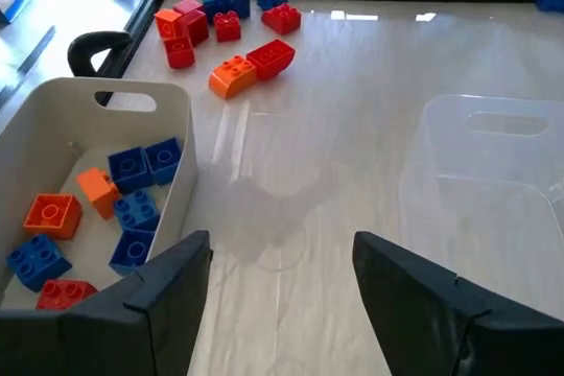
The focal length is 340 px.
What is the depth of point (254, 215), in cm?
29.5
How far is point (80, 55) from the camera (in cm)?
40.5
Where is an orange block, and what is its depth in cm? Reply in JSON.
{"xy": [100, 191], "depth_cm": 28.0}
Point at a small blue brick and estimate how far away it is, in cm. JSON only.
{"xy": [38, 262], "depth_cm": 25.4}
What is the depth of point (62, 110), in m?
0.300
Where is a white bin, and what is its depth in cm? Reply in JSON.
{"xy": [59, 139], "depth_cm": 31.0}
